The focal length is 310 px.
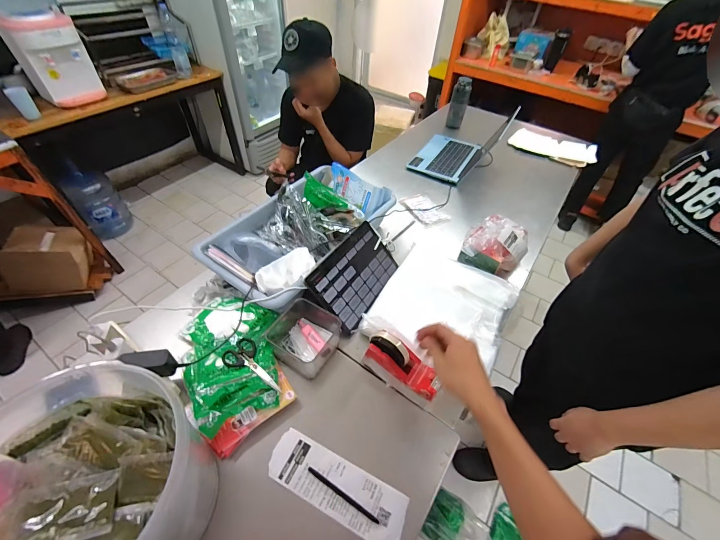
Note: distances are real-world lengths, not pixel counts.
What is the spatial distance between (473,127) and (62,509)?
1.796m

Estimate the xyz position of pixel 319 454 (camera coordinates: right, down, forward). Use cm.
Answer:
(-7.0, 32.2, 54.5)

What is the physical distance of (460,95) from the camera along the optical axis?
56.23 inches

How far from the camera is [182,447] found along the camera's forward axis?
0.351m

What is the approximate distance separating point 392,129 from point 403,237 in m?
2.057

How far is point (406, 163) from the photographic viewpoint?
125.4 centimetres

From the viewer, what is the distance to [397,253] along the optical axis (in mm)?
876

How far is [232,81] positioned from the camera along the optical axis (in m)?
2.197

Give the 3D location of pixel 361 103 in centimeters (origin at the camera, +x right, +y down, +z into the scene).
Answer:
(0.5, -73.5, 138.0)

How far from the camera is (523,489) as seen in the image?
0.352 m

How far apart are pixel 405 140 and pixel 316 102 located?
438mm

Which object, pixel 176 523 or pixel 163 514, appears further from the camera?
pixel 176 523

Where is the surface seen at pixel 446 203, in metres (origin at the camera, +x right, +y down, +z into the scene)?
(0.300, -0.230, 1.082)

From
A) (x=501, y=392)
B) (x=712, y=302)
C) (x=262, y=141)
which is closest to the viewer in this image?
(x=712, y=302)

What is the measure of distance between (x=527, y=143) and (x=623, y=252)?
102.1cm

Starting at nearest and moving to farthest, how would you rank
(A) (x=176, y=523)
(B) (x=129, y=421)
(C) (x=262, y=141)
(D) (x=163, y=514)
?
1. (D) (x=163, y=514)
2. (A) (x=176, y=523)
3. (B) (x=129, y=421)
4. (C) (x=262, y=141)

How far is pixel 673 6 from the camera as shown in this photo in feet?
5.646

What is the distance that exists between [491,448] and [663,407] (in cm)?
35.1

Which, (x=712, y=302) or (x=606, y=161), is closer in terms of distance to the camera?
(x=712, y=302)

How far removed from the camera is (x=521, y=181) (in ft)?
4.042

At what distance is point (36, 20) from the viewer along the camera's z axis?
145.4cm

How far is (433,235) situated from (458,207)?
0.206m

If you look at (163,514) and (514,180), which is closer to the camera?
(163,514)
